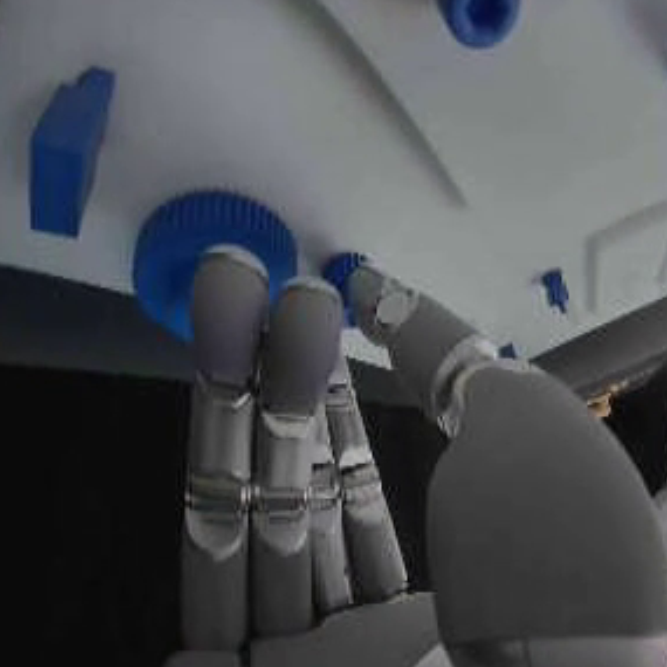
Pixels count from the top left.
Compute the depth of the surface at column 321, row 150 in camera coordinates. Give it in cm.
9.3 cm
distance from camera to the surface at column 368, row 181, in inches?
4.1 in
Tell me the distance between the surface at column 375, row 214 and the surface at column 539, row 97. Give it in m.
0.064 m
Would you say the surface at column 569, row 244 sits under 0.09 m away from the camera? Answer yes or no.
no
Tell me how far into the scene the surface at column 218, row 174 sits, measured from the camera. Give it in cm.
9.4 cm
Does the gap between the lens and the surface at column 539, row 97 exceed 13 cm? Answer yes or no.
no
